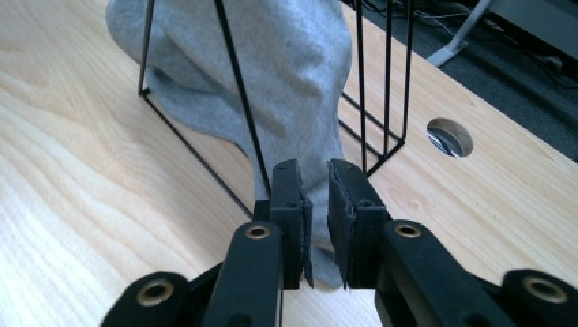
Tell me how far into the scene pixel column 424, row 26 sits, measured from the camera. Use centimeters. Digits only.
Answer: 157.6
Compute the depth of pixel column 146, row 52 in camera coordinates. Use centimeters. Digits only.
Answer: 22.1
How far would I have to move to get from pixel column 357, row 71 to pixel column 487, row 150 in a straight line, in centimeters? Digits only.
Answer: 15.7
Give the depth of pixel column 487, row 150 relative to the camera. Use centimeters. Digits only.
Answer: 30.1
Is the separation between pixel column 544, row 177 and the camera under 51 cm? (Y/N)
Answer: Y.
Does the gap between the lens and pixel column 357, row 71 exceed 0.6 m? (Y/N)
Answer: N.
